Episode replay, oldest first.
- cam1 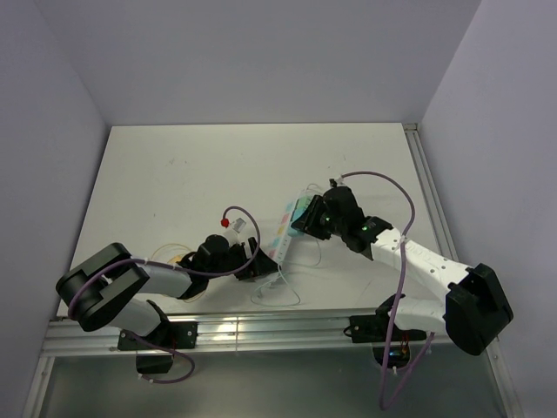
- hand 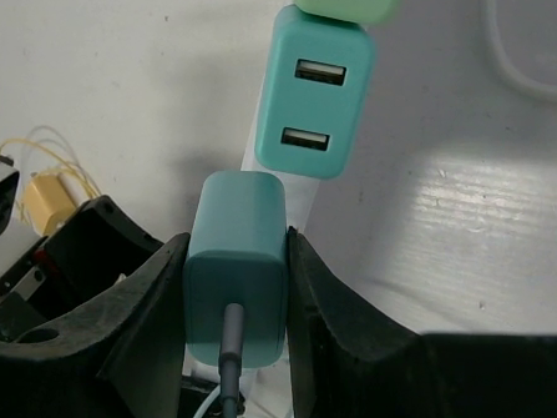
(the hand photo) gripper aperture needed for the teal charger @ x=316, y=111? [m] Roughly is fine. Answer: approximately 0.03 m
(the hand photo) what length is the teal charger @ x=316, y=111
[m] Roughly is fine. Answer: approximately 0.04 m
